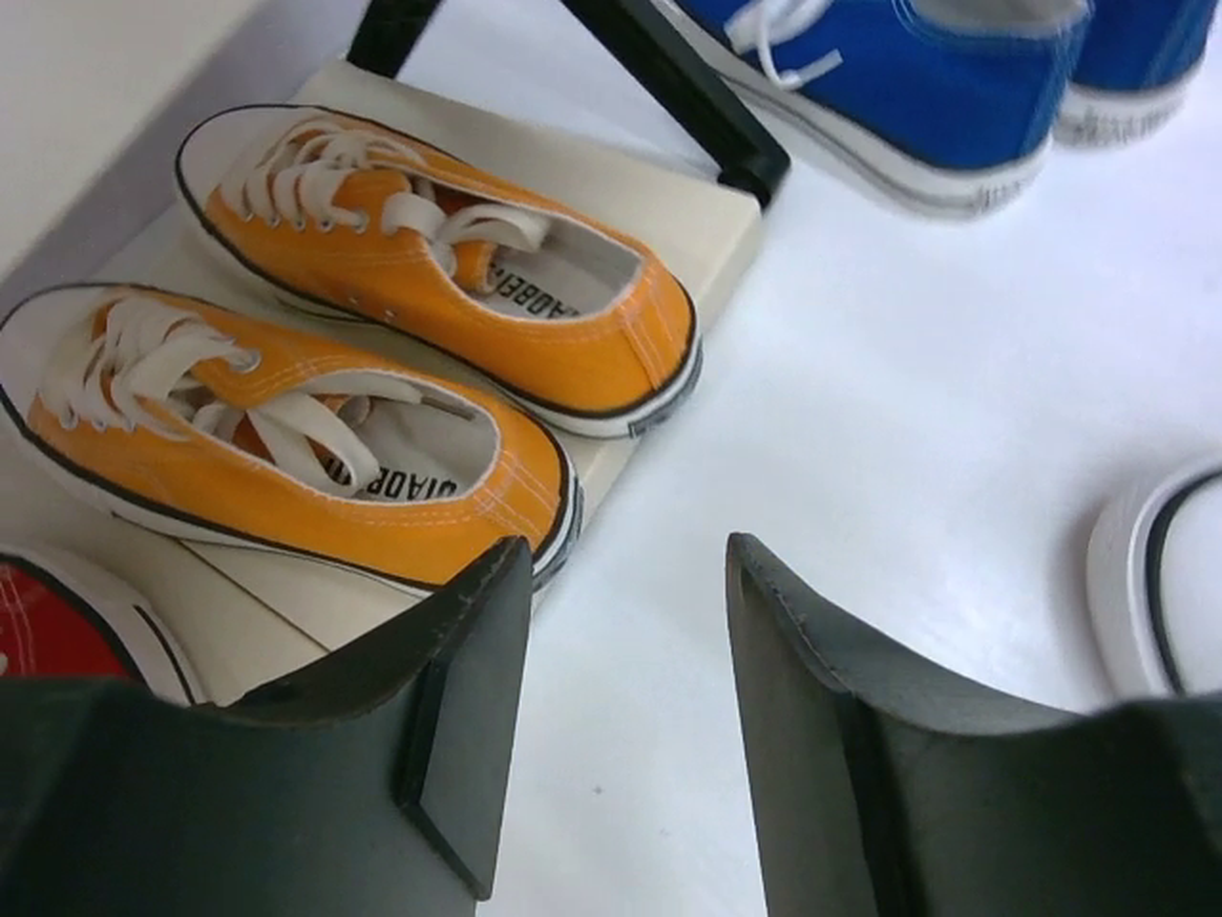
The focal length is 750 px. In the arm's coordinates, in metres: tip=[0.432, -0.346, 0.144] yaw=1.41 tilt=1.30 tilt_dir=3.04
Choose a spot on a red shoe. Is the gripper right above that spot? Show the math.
Red shoe: pixel (73, 619)
Spot straight below the gripper: (706, 658)
Gap right in the picture ≈ -0.199 m
Gap up in the picture ≈ 0.008 m
Picture right, in the arm's axes = (cos(yaw), sin(yaw)) = (cos(1.41), sin(1.41)) = (0.160, 0.987)
Picture up, in the arm's axes = (-sin(yaw), cos(yaw)) = (-0.987, 0.160)
Move = gap right × picture right + gap up × picture up = -0.199 × (0.160, 0.987) + 0.008 × (-0.987, 0.160) = (-0.040, -0.195) m
Goal = tip + move = (0.432, -0.346) + (-0.040, -0.195) = (0.392, -0.541) m
Length of the move = √((-0.040)² + (-0.195)²) = 0.199 m
Lined up (within 0.02 m)? 0.199 ≥ 0.02, so no
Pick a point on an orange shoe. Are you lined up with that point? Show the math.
Orange shoe: pixel (333, 209)
Spot straight below the gripper: (706, 658)
Gap right in the picture ≈ -0.105 m
Gap up in the picture ≈ 0.134 m
Picture right, in the arm's axes = (cos(yaw), sin(yaw)) = (cos(1.41), sin(1.41)) = (0.160, 0.987)
Picture up, in the arm's axes = (-sin(yaw), cos(yaw)) = (-0.987, 0.160)
Move = gap right × picture right + gap up × picture up = -0.105 × (0.160, 0.987) + 0.134 × (-0.987, 0.160) = (-0.149, -0.082) m
Goal = tip + move = (0.432, -0.346) + (-0.149, -0.082) = (0.283, -0.428) m
Length of the move = √((-0.149)² + (-0.082)²) = 0.170 m
Lined up (within 0.02 m)? 0.170 ≥ 0.02, so no
